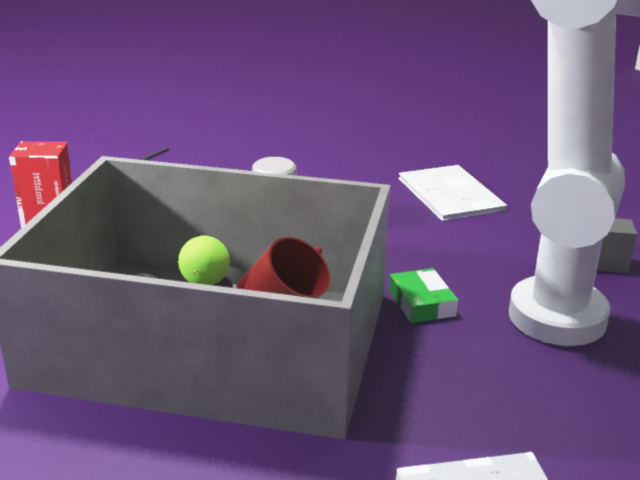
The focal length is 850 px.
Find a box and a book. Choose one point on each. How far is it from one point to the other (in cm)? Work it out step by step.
Box: pixel (423, 295), depth: about 113.7 cm
Book: pixel (452, 192), depth: about 146.1 cm
Difference across the image: about 17.9 cm
Depth difference = 146.1 - 113.7 = 32.4 cm
Distance = sqrt(difference across the image^2 + depth difference^2) = sqrt(17.9^2 + 32.4^2) = 37.0 cm
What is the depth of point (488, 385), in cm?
101.4
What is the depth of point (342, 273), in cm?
117.0
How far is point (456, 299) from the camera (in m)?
1.130
